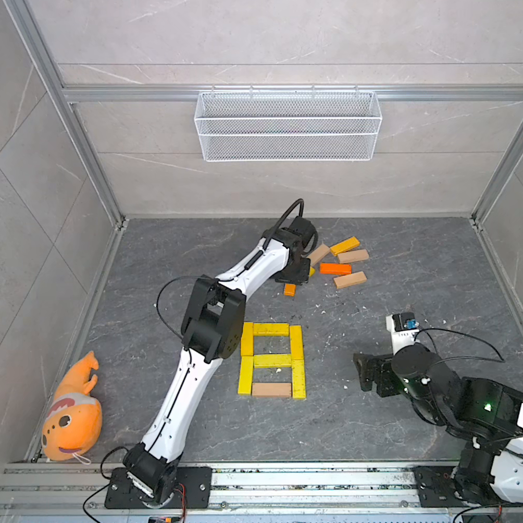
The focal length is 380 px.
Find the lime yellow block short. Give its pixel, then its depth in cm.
(296, 332), 96.0 cm
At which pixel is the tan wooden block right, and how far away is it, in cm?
(259, 389), 86.9 cm
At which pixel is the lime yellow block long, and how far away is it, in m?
(275, 360), 0.913 m
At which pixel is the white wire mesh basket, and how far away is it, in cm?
(229, 131), 89.8 cm
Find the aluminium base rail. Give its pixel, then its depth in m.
(301, 502), 0.745 m
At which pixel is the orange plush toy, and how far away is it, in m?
(72, 426), 0.740 m
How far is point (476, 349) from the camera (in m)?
0.94
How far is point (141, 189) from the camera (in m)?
1.19
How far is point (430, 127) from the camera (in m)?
1.02
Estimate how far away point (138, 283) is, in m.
1.07
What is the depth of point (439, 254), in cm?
114.3
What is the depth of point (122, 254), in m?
1.14
